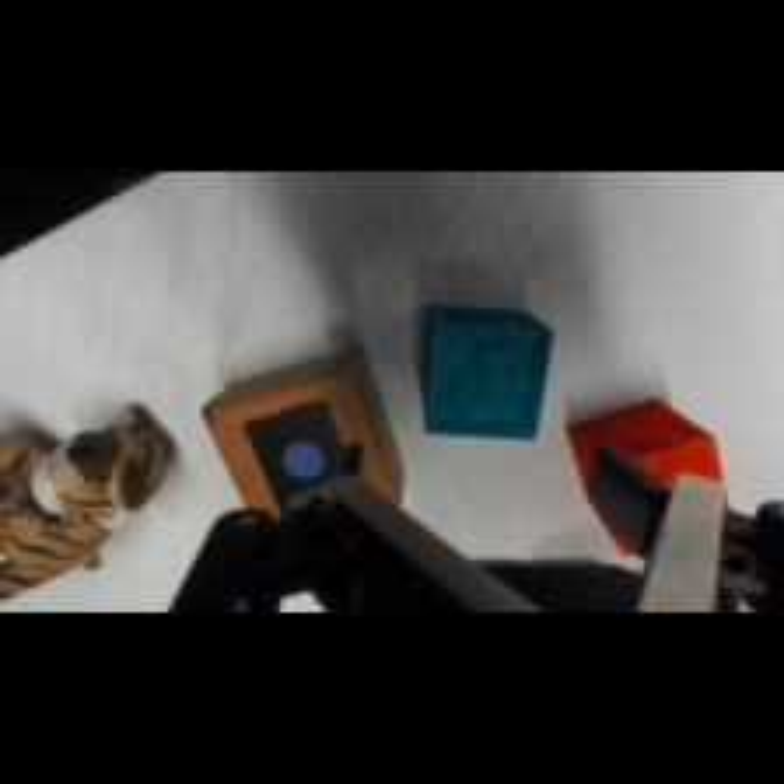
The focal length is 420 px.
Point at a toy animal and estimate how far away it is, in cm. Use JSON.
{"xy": [75, 491], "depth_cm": 22.3}
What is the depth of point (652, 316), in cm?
23.0
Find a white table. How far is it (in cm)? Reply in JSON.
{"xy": [211, 281], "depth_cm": 23.6}
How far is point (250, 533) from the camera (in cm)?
9.5
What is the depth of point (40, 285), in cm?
24.2
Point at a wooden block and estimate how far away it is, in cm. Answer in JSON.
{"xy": [306, 432], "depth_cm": 22.3}
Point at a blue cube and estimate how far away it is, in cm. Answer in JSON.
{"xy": [484, 369], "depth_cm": 19.4}
